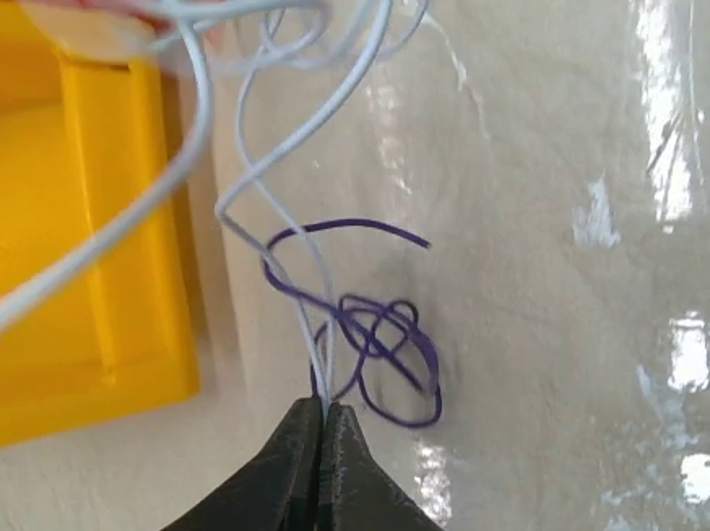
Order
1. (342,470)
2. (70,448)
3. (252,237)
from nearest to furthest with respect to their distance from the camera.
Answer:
(342,470) → (252,237) → (70,448)

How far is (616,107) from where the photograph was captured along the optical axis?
19.2cm

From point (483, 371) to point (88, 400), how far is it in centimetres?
12.2

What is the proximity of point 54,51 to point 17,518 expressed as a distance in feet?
0.619

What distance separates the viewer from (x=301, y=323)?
0.220 metres

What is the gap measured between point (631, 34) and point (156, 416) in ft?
0.676

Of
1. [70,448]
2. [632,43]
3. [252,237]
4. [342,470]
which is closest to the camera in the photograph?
[342,470]

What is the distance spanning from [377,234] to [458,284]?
0.032 metres

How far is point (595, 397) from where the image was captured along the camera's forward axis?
196mm

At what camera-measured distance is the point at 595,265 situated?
195 millimetres

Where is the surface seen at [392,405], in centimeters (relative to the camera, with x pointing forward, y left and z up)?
(21.3, -1.3, -4.8)

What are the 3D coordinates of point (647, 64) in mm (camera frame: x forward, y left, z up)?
(189, -86, 59)

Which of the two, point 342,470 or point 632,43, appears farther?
point 632,43

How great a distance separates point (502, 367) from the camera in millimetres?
203

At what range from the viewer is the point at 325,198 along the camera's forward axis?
8.52 inches

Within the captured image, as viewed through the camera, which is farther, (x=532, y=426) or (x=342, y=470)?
(x=532, y=426)

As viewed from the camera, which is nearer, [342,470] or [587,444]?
[342,470]

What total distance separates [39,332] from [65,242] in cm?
3.7

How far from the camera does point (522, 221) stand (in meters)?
0.200

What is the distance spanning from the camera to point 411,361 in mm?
211

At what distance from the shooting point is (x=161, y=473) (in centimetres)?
23.7

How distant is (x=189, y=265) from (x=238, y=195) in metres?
0.031

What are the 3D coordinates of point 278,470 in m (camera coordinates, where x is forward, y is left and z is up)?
(0.096, 0.012, -0.032)
